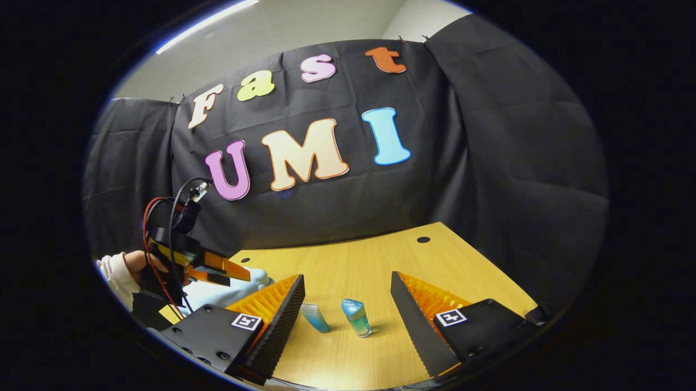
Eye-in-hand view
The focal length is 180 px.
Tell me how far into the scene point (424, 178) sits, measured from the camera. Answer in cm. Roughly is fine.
77 centimeters.
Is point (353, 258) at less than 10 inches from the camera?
No.
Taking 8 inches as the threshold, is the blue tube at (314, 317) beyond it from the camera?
Yes.
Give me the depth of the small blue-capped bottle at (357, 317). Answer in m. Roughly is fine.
0.22 meters.
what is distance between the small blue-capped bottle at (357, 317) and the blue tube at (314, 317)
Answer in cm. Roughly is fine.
10 centimeters.
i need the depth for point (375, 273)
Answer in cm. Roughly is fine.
52 centimeters.
